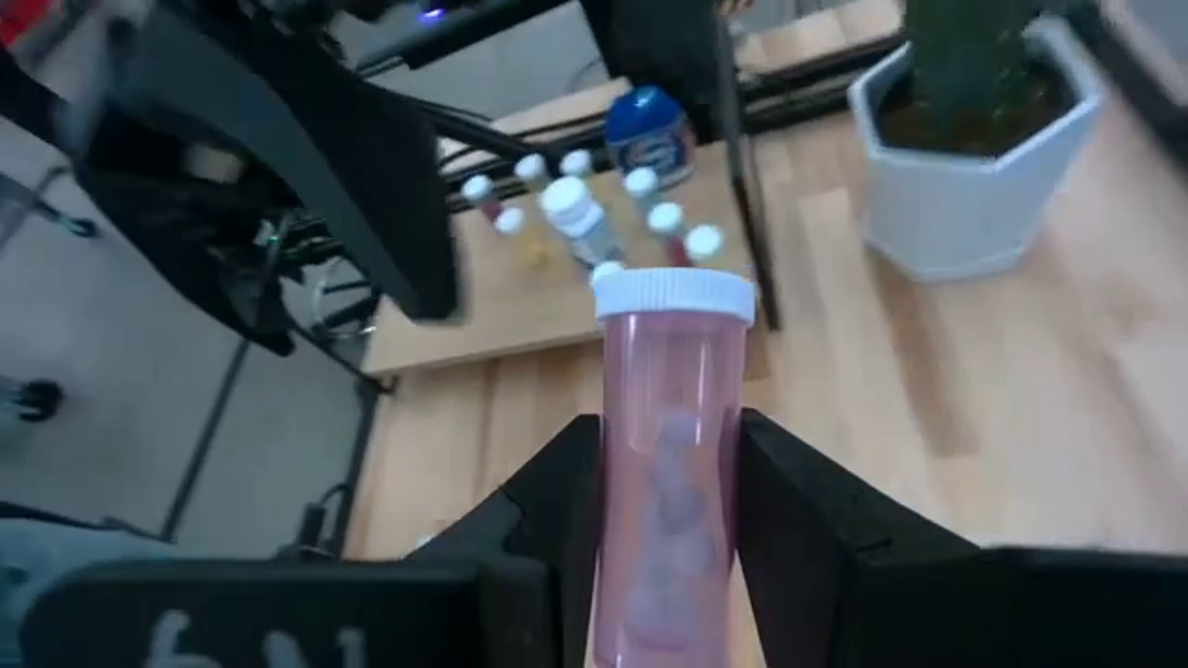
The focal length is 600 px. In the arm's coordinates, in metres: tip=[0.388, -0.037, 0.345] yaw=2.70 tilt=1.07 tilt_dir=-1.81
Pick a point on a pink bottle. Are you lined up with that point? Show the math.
Pink bottle: at (663, 446)
Spot straight below the gripper: (661, 438)
Error right in the image ~ 0.003 m
Error up in the image ~ -0.009 m
Image right, in the arm's axes = (cos(yaw), sin(yaw)) = (cos(2.70), sin(2.70)) = (-0.904, 0.427)
Image up, in the arm's axes = (-sin(yaw), cos(yaw)) = (-0.427, -0.904)
Move = error right * image right + error up * image up = 0.003 * (-0.904, 0.427) + (-0.009) * (-0.427, -0.904) = (0.001, 0.009) m
Target = tip + move = (0.388, -0.037) + (0.001, 0.009) = (0.389, -0.028) m
Length of the move = sqrt(0.001**2 + 0.009**2) = 0.009 m
Lined up (within 0.02 m)? 0.009 < 0.02, so yes
